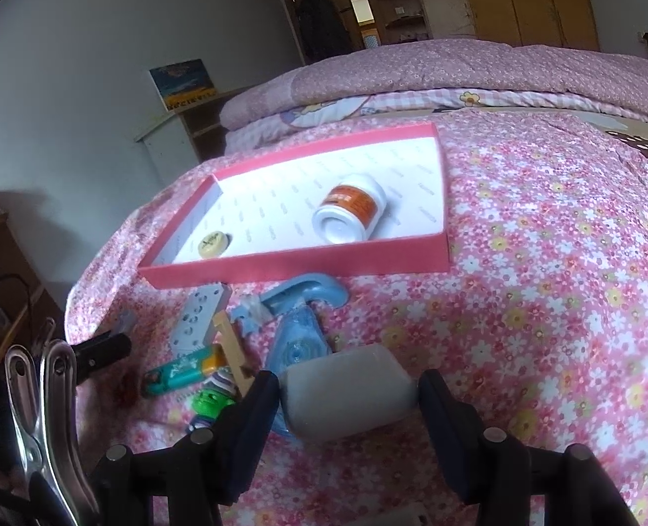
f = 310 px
Q: Where along the depth axis is the spot at pixel (573,437), counting from the camera? In inches, please.
A: 3.3 in.
Q: Camera distance of the spot at pixel (382,273)? In inches, please.
A: 7.5 in.
Q: How much distance separates the camera from the spot at pixel (535,393)? In inches, please.
A: 4.2 in.
